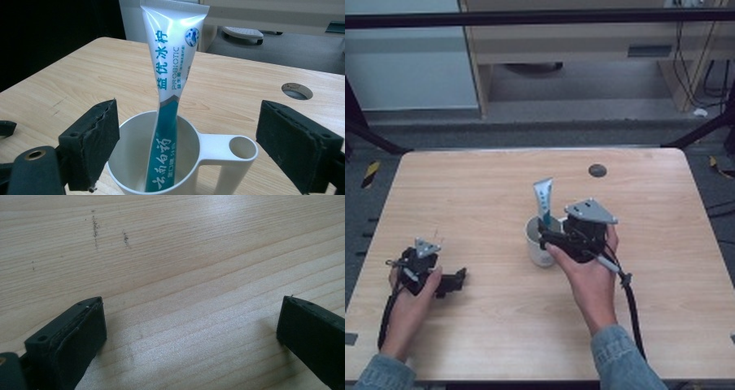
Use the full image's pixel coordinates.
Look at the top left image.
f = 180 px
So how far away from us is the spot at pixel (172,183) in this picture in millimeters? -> Roughly 154 mm
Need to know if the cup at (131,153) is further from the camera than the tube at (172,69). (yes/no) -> Yes
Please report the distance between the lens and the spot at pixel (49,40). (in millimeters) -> Roughly 1270 mm
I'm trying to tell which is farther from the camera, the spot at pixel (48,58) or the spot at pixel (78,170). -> The spot at pixel (48,58)
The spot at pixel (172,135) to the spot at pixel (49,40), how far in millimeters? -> Roughly 1508 mm
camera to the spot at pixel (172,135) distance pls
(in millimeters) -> Roughly 136 mm
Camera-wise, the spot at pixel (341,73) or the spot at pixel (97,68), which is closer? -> The spot at pixel (97,68)
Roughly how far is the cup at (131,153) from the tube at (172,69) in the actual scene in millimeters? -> Roughly 103 mm
